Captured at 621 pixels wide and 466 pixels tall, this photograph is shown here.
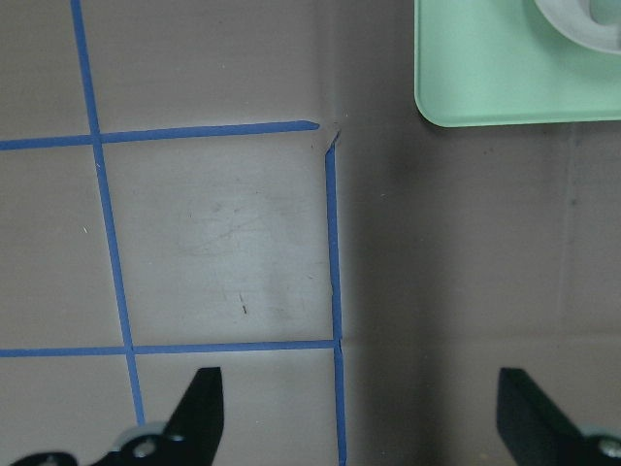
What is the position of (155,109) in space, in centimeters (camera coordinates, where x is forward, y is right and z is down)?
(45.7, -16.4, -12.4)

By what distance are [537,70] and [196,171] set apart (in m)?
0.349

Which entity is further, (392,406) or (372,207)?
(392,406)

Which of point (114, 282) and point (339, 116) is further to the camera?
point (114, 282)

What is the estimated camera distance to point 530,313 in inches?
19.22

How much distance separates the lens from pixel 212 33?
43.9 centimetres

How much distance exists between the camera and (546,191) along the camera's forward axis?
458 mm

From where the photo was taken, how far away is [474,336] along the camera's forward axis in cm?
49.7

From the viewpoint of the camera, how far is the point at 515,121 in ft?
1.435

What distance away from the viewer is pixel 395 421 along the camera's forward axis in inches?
20.74

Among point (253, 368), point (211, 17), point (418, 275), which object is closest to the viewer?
point (211, 17)

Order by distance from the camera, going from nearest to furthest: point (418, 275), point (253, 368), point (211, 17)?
point (211, 17), point (418, 275), point (253, 368)

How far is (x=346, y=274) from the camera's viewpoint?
0.488 meters

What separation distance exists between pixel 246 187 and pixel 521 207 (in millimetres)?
282

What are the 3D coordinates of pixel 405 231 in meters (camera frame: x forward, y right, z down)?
(0.475, 0.090, -0.001)

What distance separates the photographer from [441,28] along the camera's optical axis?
428mm

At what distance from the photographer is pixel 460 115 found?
0.444m

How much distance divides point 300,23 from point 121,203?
260 mm

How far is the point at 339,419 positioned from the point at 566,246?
316 millimetres

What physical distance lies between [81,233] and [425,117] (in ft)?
1.253

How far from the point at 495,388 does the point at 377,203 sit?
0.252 meters

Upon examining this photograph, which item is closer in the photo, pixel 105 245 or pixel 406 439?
pixel 105 245

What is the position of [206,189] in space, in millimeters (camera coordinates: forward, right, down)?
(473, -117, -45)
